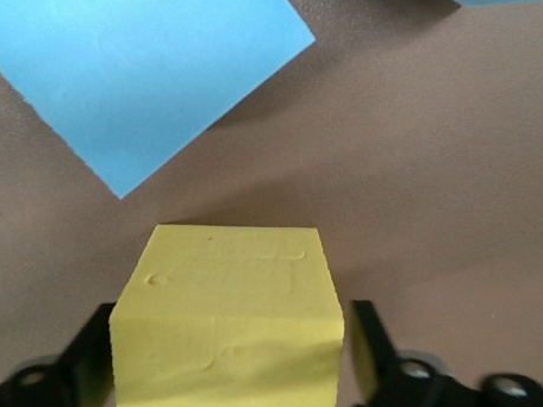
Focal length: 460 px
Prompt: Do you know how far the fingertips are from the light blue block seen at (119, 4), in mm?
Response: Distance is 113 mm.

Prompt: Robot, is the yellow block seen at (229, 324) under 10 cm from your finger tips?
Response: Yep

